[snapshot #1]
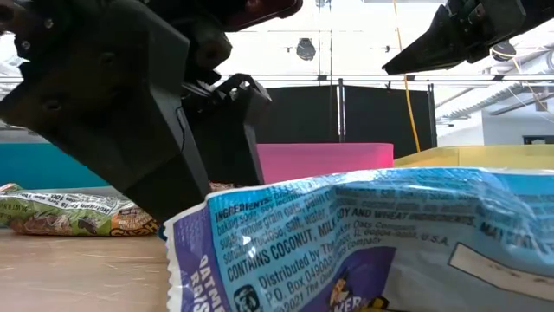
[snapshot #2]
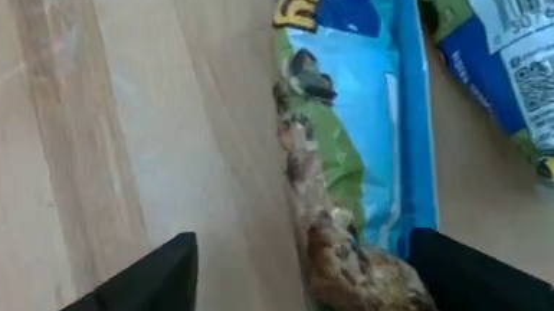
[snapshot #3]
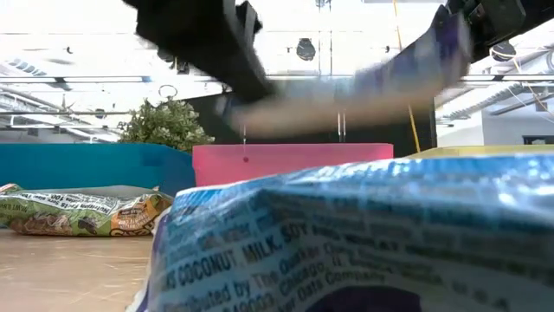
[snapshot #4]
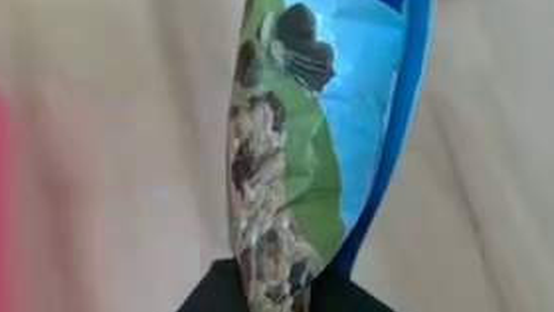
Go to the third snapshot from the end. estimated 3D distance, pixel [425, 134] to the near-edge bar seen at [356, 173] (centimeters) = 2.0
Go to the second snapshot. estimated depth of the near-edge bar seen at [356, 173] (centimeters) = 9.2
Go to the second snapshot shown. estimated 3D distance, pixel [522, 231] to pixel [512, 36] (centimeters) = 4.8
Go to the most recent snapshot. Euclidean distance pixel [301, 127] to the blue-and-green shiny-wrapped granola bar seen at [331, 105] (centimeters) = 0.5
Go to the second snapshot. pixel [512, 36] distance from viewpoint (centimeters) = 10.0
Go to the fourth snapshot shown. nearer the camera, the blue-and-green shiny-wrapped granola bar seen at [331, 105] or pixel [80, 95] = blue-and-green shiny-wrapped granola bar seen at [331, 105]
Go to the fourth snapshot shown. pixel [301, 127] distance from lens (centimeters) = 8.7
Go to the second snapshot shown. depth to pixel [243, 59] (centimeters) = 12.8
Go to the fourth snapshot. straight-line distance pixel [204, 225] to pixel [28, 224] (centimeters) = 5.7
